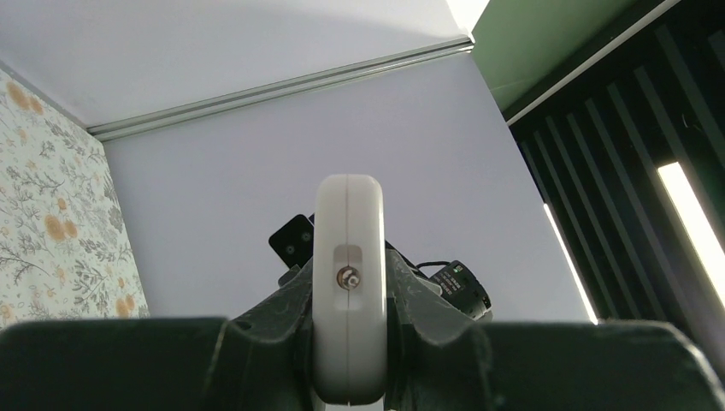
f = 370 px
Depth-wise, which is further back, the spot at (44, 233) or the spot at (462, 164)?
spot at (462, 164)
So how far away from us is the spot at (701, 103) in this picture? In inches, please. Number only.
64.8
Which is nearer in depth, the spot at (551, 197) or the spot at (163, 71)?
spot at (163, 71)
Roughly how far is the spot at (169, 342) from the spot at (551, 197) in the actual scene? In inches, please. Number only.
113.3
How far off is the spot at (169, 342) from whoever took this picture? In inches, please. Number only.
1.4
At what distance from the camera does the spot at (133, 78) appear? In inches, please. Number only.
27.0
